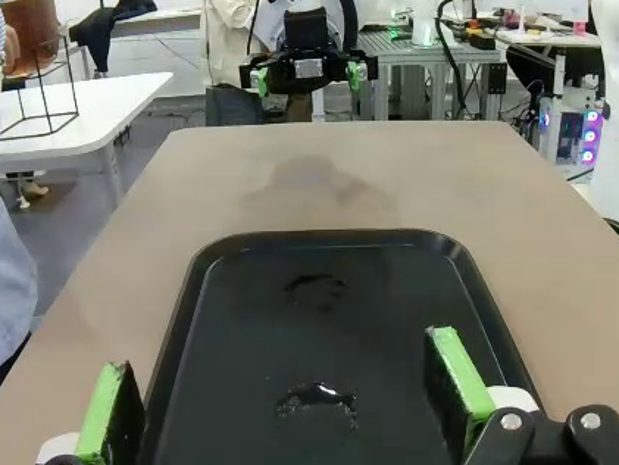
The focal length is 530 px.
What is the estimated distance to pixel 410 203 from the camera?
2.029 feet

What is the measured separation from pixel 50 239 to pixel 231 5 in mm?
1436

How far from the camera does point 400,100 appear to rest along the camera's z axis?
9.189 ft

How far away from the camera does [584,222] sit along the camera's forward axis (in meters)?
0.57

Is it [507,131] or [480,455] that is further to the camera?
[507,131]

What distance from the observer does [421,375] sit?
1.241 ft

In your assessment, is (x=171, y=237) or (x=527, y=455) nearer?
(x=527, y=455)

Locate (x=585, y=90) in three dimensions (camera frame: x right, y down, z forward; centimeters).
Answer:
(155.3, -77.4, 261.7)

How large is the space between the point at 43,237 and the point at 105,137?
6.121 ft

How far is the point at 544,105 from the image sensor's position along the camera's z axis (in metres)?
2.52

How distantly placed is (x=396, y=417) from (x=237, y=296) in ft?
0.61

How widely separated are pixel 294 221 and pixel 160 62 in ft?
11.96

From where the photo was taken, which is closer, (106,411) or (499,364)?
(106,411)

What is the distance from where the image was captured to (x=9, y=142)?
2.851 ft

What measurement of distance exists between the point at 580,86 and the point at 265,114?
184.3 cm

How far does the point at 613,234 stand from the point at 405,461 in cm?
39.7

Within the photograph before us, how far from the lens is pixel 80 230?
98.91 inches

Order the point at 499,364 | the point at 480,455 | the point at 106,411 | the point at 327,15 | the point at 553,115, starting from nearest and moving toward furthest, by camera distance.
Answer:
the point at 480,455 < the point at 106,411 < the point at 499,364 < the point at 327,15 < the point at 553,115

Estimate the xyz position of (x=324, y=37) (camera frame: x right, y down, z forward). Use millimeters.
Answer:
(19, -225, 586)

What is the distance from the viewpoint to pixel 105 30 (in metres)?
2.99

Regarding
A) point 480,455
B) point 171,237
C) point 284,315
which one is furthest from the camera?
point 171,237

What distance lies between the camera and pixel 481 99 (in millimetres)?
2476

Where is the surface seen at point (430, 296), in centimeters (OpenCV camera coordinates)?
(10.8, 5.7, 46.2)
